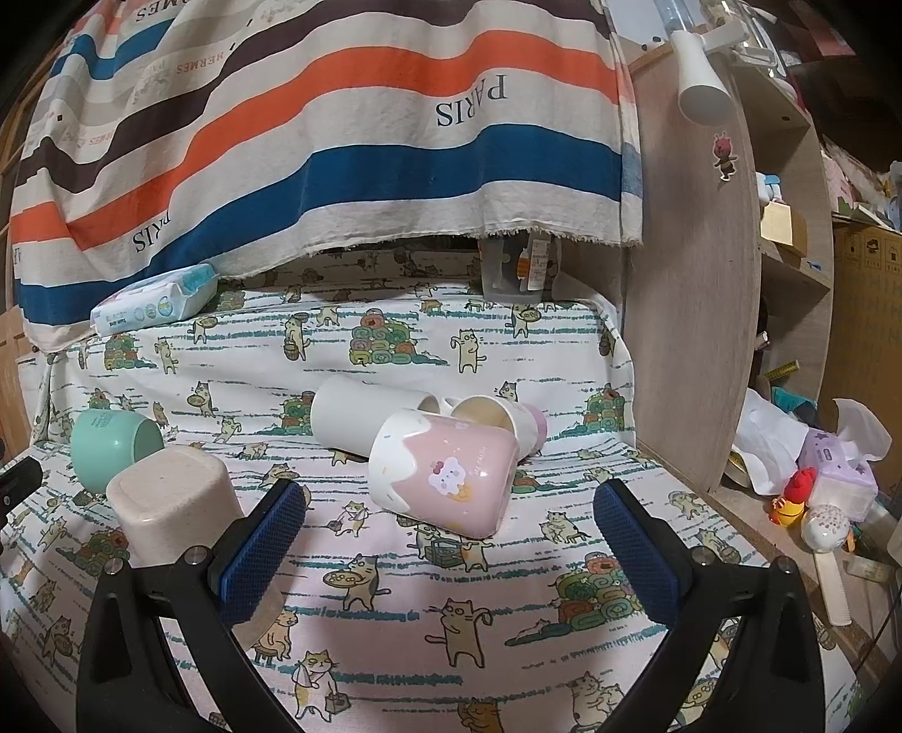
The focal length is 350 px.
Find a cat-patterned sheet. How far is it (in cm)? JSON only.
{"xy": [405, 627], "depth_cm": 16.1}
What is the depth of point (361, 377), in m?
0.388
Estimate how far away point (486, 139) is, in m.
0.292
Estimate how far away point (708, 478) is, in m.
0.267
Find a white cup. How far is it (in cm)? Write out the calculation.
Pixel: (349, 410)
Opposite edges: (365, 457), (380, 384)
Apparent span = sqrt((380 - 365)^2 + (457 - 384)^2) = 75 px
True span ≈ 7.3 cm
Depth = focal length * true span / apparent span = 350 * 7.3 / 75 = 34.1 cm
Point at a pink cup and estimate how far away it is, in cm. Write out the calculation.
Pixel: (443, 472)
Opposite edges: (370, 457), (510, 488)
Apparent span = sqrt((510 - 370)^2 + (488 - 457)^2) = 143 px
True span ≈ 9.7 cm
Depth = focal length * true span / apparent span = 350 * 9.7 / 143 = 23.7 cm
